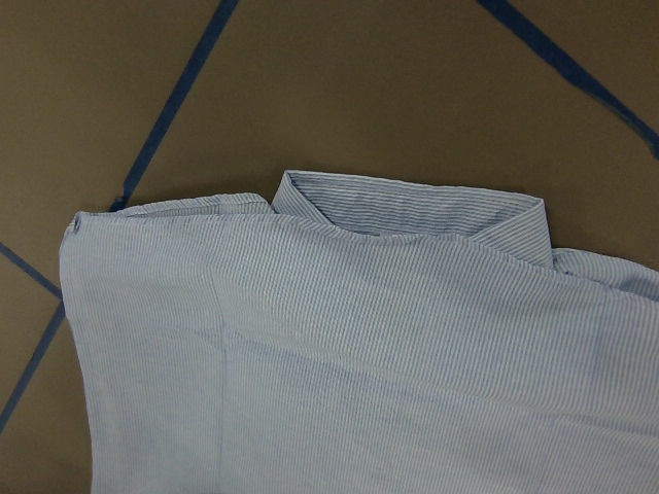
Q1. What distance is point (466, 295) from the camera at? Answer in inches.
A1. around 11.3 inches

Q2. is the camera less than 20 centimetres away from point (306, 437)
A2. nope

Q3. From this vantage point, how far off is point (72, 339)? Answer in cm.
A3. around 43.2 centimetres

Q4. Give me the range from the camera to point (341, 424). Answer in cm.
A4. around 34.5 centimetres

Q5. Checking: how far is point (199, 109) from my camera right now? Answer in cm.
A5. around 32.4 centimetres

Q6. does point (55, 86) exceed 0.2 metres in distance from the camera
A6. yep

